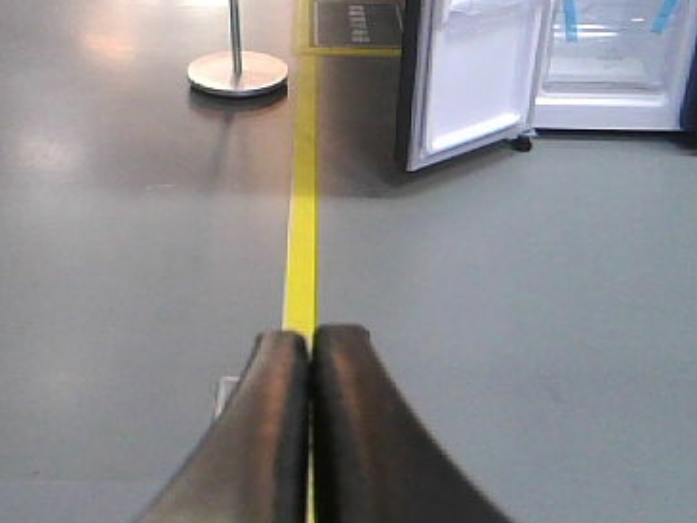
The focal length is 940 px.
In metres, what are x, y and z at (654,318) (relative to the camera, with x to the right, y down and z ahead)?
(0.522, 0.094, 1.670)

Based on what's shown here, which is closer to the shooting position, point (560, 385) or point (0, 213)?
point (560, 385)

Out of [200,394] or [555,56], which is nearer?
[200,394]

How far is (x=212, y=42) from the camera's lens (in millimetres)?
2729

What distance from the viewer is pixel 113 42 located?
270.9 centimetres

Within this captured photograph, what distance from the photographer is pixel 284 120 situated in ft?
7.505

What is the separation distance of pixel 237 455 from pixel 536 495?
1303mm

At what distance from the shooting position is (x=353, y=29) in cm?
285.9

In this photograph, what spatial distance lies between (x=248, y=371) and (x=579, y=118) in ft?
7.326

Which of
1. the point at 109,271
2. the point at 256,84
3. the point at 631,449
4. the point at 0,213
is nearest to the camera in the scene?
the point at 631,449

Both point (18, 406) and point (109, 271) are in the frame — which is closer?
point (18, 406)

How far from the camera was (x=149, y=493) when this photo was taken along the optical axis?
130.1 cm

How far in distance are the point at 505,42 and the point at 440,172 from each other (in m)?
0.316

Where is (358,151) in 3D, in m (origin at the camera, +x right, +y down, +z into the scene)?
(0.024, -0.253, 2.157)

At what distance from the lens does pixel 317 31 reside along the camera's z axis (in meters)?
2.834

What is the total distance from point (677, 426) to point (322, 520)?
1.451m

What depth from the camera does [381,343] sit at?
62.19 inches

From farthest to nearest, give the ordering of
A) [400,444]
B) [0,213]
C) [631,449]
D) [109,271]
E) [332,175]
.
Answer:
1. [332,175]
2. [0,213]
3. [109,271]
4. [631,449]
5. [400,444]

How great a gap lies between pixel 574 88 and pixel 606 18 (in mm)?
184

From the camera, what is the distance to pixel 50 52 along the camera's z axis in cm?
263.6

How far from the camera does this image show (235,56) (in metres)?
2.443

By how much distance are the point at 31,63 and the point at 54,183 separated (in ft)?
2.407

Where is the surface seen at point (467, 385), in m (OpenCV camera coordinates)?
(0.183, 0.189, 1.507)
